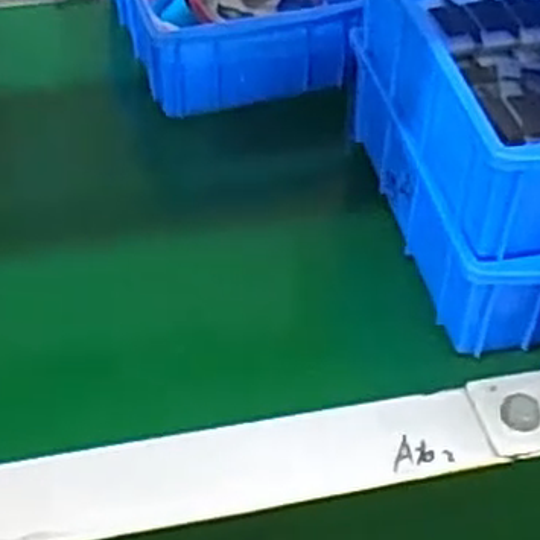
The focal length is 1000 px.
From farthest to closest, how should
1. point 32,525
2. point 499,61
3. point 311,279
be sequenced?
1. point 311,279
2. point 499,61
3. point 32,525

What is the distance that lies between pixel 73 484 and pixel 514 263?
20.5 cm

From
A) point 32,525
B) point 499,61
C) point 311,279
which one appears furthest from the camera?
point 311,279

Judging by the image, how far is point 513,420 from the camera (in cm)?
43.5

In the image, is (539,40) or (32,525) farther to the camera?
(539,40)

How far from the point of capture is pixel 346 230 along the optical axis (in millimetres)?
633

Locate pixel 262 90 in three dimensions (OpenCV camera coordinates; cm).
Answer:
(-0.5, -11.1, 61.4)

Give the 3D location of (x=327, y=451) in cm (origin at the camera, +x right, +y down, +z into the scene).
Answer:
(2.4, 7.5, 42.7)

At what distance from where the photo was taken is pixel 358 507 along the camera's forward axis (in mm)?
411

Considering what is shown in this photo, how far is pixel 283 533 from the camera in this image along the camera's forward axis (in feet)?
1.30

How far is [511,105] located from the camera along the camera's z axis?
18.28 inches

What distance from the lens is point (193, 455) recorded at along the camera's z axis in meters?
0.42

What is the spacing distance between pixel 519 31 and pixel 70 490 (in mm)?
317

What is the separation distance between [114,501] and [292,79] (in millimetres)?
306

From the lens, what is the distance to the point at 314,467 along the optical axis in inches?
16.55

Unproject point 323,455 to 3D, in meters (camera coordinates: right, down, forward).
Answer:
(0.022, 0.077, 0.426)

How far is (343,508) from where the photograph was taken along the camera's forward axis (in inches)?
16.19

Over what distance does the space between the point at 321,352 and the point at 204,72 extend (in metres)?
0.20

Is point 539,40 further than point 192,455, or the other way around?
point 539,40

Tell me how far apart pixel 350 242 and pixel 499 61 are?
0.574 ft

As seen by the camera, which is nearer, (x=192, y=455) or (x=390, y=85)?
(x=192, y=455)

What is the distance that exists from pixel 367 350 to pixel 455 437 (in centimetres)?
22.2

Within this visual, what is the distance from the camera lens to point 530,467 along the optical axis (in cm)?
42.5
